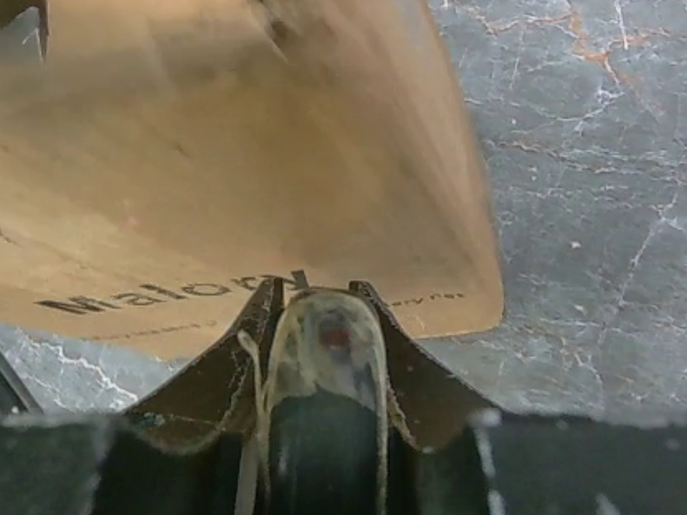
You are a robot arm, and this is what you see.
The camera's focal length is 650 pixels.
point (590, 208) or point (38, 342) farther away	Point (38, 342)
point (474, 78) camera range	11.8 in
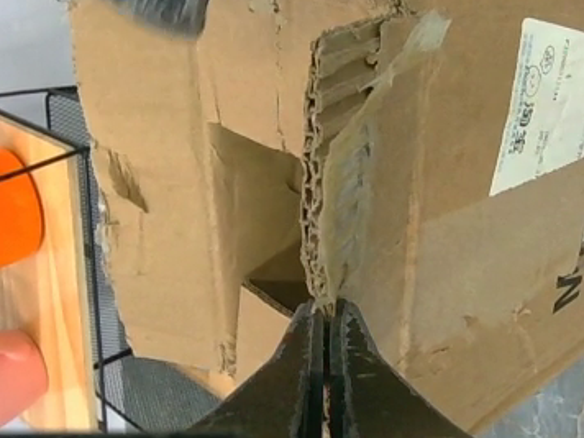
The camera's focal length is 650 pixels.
point (471, 173) or point (215, 346) farther away	Point (215, 346)
point (420, 235) camera range	6.7 in
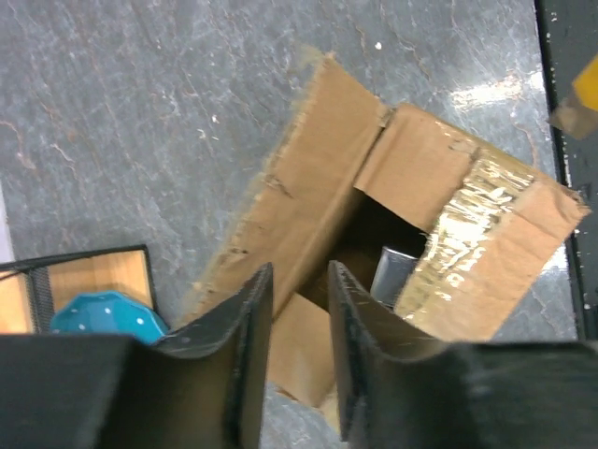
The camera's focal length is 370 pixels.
point (433, 178) or point (543, 100) farther away	Point (543, 100)
point (554, 51) camera range	13.7 in
